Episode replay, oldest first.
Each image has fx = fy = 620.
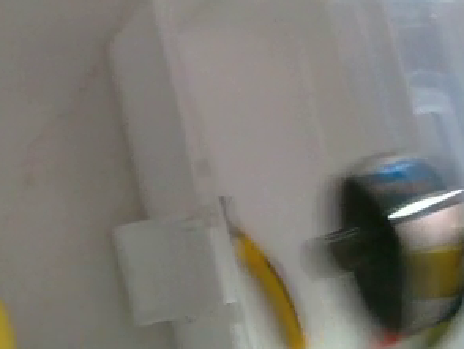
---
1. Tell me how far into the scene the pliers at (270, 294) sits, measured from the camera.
35 cm
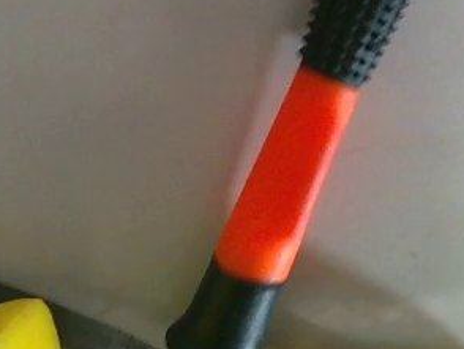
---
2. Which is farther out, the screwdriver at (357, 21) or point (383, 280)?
Point (383, 280)
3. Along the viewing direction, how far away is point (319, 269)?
11 cm
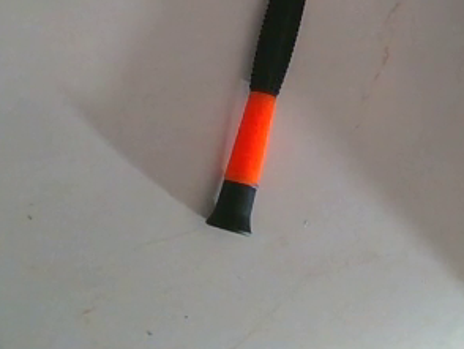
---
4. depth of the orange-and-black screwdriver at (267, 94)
21 cm
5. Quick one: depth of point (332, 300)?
24 cm
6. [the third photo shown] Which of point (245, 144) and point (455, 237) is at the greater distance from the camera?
Point (455, 237)
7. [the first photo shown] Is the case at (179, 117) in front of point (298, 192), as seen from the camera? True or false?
True
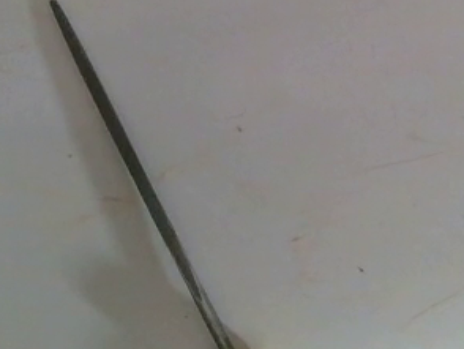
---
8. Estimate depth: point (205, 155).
17 cm
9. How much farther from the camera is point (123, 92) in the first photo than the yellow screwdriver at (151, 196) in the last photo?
15 cm
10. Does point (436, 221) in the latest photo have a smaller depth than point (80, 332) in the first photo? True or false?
True
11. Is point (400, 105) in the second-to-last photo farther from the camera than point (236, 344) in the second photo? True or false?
True
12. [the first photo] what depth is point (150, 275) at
31 cm
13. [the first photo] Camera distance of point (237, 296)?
26 cm
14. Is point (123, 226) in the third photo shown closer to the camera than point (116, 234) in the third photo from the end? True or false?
False
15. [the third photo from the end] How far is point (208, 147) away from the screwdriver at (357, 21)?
3 cm
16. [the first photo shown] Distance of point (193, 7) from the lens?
32 cm
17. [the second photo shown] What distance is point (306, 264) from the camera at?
11 cm
